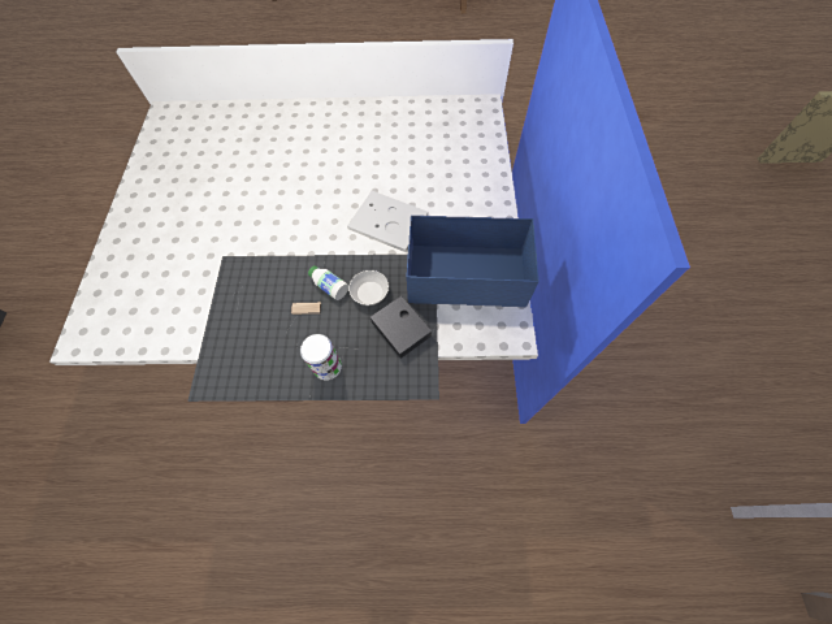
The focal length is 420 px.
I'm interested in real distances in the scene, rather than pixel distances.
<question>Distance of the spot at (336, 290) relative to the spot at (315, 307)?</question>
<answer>71 millimeters</answer>
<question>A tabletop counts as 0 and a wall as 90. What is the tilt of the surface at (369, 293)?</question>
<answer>0 deg</answer>
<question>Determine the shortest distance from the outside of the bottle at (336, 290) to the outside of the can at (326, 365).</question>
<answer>135 millimeters</answer>
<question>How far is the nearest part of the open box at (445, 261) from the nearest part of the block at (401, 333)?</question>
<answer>10 millimeters</answer>
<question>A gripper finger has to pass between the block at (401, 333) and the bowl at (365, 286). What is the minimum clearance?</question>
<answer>21 millimeters</answer>
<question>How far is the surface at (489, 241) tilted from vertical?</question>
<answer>1 deg</answer>
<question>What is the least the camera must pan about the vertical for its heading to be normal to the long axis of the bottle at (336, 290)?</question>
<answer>38 deg</answer>
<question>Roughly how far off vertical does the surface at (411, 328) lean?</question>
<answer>90 deg</answer>
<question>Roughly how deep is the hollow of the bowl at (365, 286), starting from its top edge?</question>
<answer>29 millimeters</answer>
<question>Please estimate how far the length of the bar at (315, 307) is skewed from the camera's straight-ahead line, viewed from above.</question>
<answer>89 deg</answer>
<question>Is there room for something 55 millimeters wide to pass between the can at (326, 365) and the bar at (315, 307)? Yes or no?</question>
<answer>yes</answer>
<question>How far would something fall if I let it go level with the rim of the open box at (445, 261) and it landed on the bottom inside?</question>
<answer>124 millimeters</answer>
